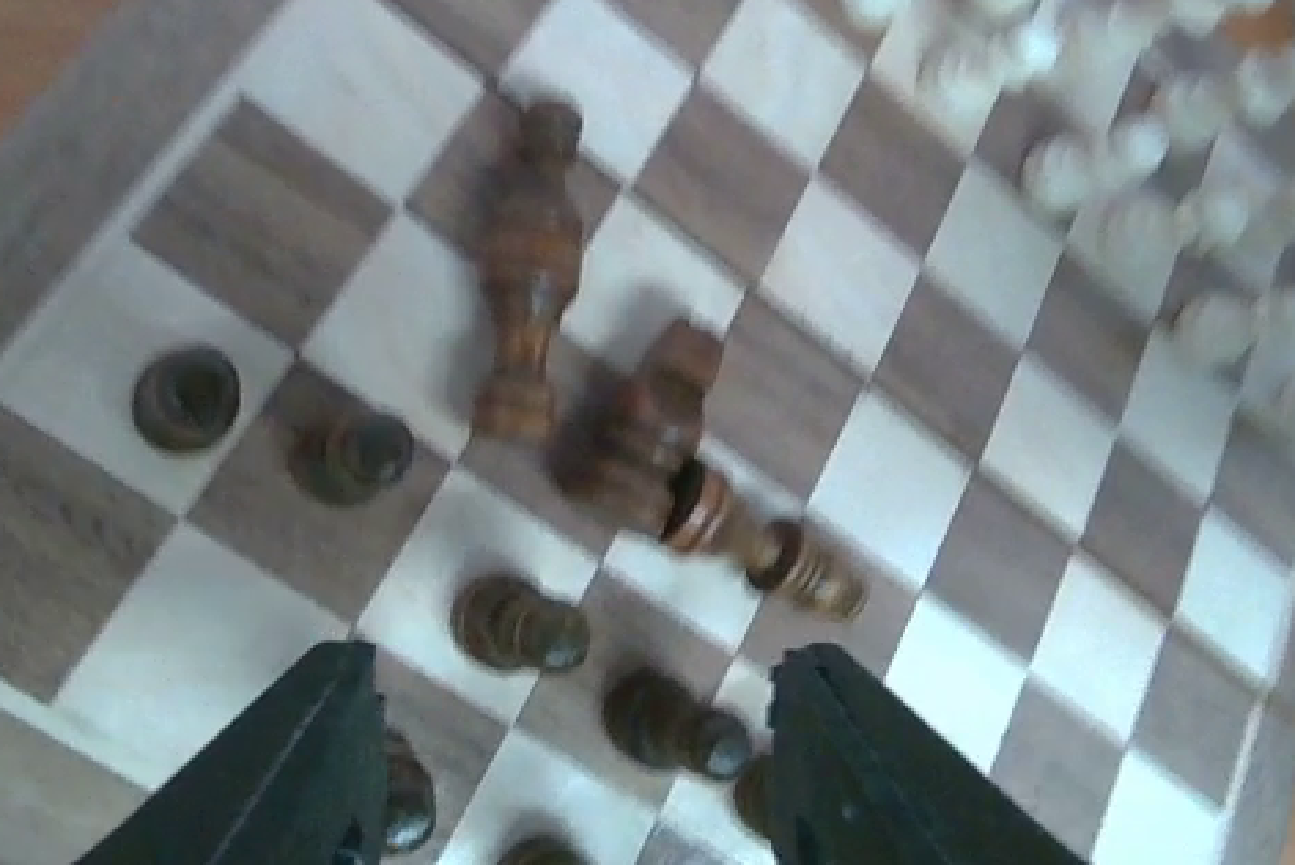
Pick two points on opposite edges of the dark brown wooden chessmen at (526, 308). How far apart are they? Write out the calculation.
Actual size ≈ 5.6 cm
Opposite edges: (513, 437), (547, 101)
Size in the image = √((547 - 513)² + (437 - 101)²) = 338 px
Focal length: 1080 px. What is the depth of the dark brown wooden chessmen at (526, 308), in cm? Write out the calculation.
Depth = focal length × actual size / size in the image = 1080 × 5.6 / 338 = 17.9 cm
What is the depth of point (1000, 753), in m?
0.207
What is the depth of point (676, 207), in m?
0.199
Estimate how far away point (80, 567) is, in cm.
15.0
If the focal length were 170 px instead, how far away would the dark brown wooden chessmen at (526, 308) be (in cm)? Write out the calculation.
Depth = focal length × actual size / size in the image = 170 × 5.6 / 338 = 2.8 cm
